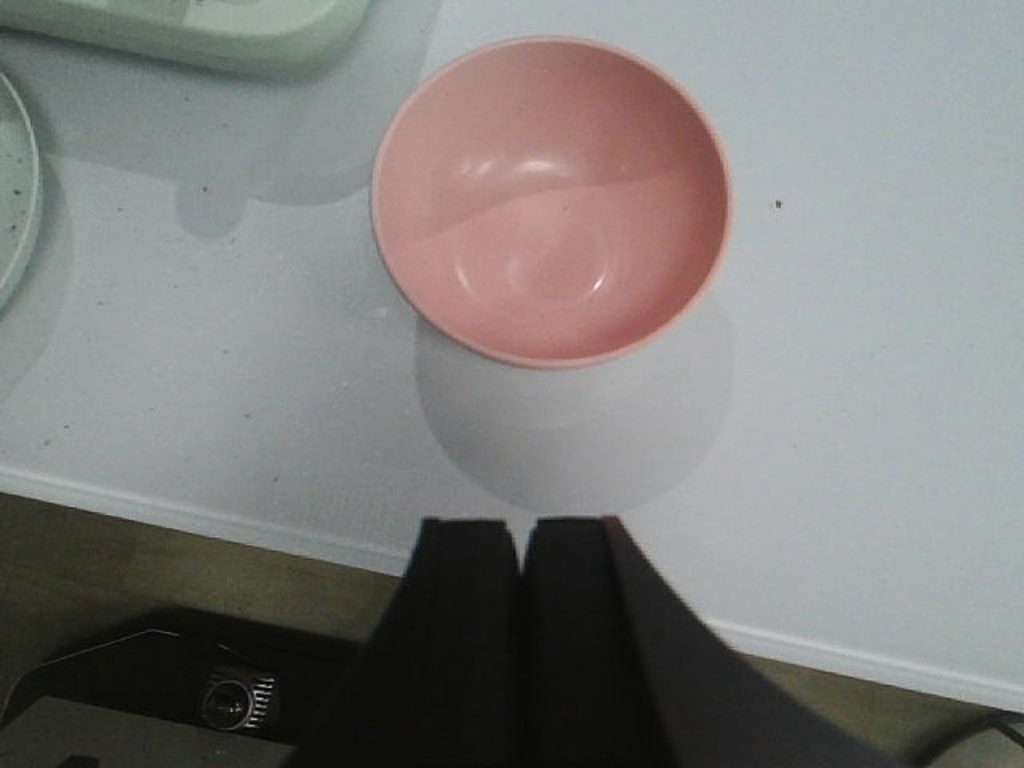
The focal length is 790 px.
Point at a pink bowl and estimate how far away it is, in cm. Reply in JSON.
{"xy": [552, 183], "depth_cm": 34.7}
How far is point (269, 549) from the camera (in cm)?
32.1
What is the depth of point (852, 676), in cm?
30.5
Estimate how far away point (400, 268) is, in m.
0.290
